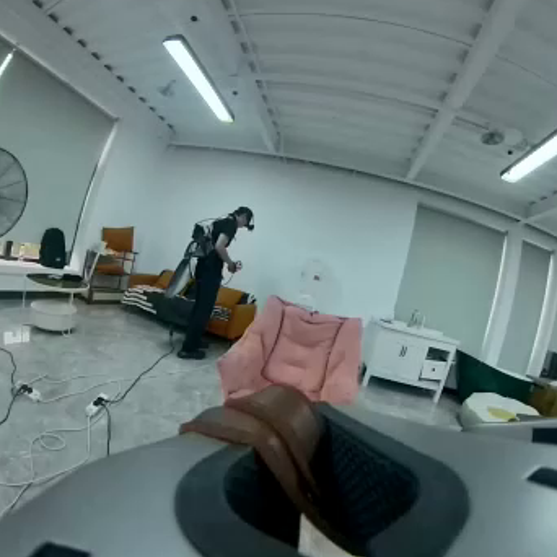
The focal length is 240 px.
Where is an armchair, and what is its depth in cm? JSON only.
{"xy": [298, 352], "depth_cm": 141.8}
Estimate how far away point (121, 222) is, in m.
3.097
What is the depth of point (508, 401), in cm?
207.7
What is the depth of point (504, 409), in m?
1.923
